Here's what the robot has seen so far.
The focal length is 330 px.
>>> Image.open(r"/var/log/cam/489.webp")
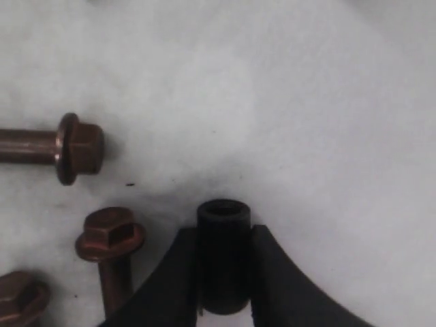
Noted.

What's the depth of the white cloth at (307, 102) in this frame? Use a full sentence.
Relative to the camera, the white cloth at (307, 102) sits at a depth of 11.9 cm.
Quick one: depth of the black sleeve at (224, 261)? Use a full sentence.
In this image, the depth of the black sleeve at (224, 261) is roughly 10.1 cm.
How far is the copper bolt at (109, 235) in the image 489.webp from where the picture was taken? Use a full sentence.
The depth of the copper bolt at (109, 235) in the image 489.webp is 9.5 cm.
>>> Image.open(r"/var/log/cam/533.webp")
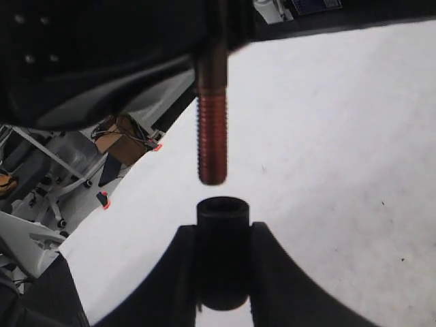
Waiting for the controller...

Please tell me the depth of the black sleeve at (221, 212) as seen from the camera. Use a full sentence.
The z-distance from the camera to the black sleeve at (221, 212) is 10.9 cm.
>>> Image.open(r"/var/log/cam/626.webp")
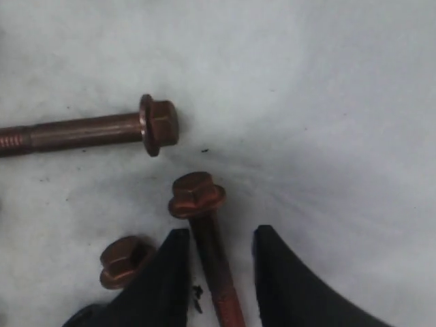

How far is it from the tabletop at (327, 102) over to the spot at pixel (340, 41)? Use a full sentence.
Measured in 3D, the distance from the tabletop at (327, 102) to the spot at pixel (340, 41) is 2.2 cm.
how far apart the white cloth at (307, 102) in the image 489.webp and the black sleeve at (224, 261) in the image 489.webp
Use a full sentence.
Going straight from the white cloth at (307, 102) in the image 489.webp to the black sleeve at (224, 261) in the image 489.webp covers 6.1 cm.
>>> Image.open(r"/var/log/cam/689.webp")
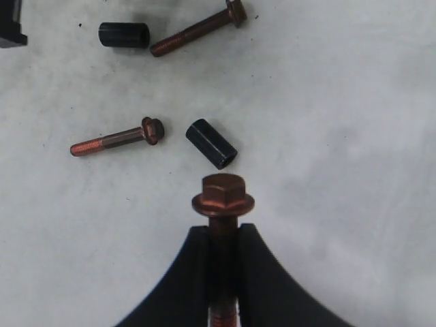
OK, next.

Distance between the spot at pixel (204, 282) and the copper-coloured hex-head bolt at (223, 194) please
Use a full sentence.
The real-world distance between the spot at pixel (204, 282) and the copper-coloured hex-head bolt at (223, 194) is approximately 2.4 cm.
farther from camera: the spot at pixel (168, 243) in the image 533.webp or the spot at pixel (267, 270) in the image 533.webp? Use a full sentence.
As for the spot at pixel (168, 243) in the image 533.webp and the spot at pixel (267, 270) in the image 533.webp, the farther away is the spot at pixel (168, 243) in the image 533.webp.
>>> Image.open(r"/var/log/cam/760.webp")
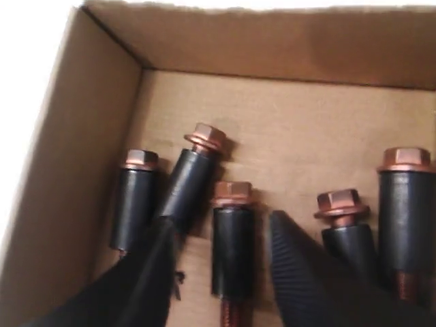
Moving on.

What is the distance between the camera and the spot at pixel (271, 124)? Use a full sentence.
The spot at pixel (271, 124) is at a depth of 16.2 cm.
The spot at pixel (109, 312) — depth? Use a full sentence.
The spot at pixel (109, 312) lies at roughly 7.0 cm from the camera.
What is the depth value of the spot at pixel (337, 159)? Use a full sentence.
Looking through the camera, the spot at pixel (337, 159) is about 15.0 cm away.
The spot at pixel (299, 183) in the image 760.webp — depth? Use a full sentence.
The distance from the camera to the spot at pixel (299, 183) in the image 760.webp is 15.1 cm.
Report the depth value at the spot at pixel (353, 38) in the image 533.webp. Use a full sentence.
The range from the camera to the spot at pixel (353, 38) in the image 533.webp is 56.9 cm.
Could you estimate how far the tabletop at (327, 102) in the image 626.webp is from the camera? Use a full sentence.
The tabletop at (327, 102) in the image 626.webp lies at roughly 12.8 cm from the camera.
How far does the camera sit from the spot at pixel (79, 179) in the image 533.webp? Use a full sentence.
The range from the camera to the spot at pixel (79, 179) in the image 533.webp is 267.0 cm.
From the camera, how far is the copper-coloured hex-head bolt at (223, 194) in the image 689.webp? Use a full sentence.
The distance between the lens and the copper-coloured hex-head bolt at (223, 194) in the image 689.webp is 9.8 cm.
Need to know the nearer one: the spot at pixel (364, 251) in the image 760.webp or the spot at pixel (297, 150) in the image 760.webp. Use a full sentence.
Between the spot at pixel (364, 251) in the image 760.webp and the spot at pixel (297, 150) in the image 760.webp, the one more in the foreground is the spot at pixel (364, 251) in the image 760.webp.
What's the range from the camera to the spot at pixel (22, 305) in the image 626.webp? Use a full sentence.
The camera depth at the spot at pixel (22, 305) in the image 626.webp is 13.3 cm.
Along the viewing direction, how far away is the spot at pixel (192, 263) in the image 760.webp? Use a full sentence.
Looking through the camera, the spot at pixel (192, 263) in the image 760.webp is about 15.5 cm away.
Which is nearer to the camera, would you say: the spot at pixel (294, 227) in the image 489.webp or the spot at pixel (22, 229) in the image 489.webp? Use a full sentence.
For the spot at pixel (294, 227) in the image 489.webp versus the spot at pixel (22, 229) in the image 489.webp, closer to the camera is the spot at pixel (22, 229) in the image 489.webp.
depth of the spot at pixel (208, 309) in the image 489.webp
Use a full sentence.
The spot at pixel (208, 309) in the image 489.webp lies at roughly 10.7 cm from the camera.
